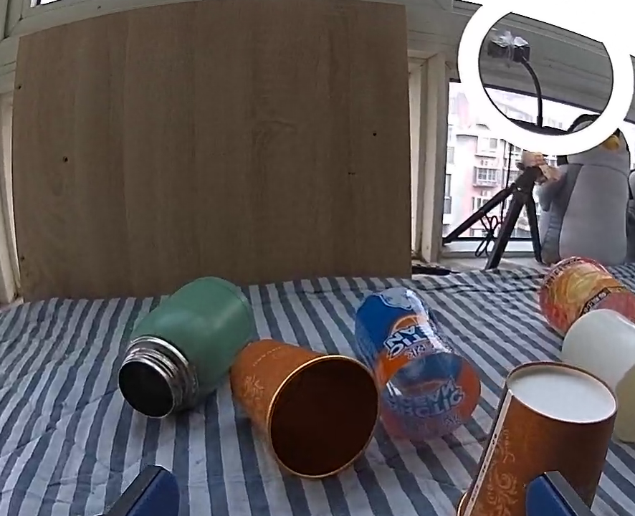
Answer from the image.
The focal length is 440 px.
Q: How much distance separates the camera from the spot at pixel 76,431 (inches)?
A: 11.3 inches
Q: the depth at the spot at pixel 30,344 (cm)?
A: 44.0 centimeters
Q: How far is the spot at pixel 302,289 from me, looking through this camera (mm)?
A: 580 millimeters
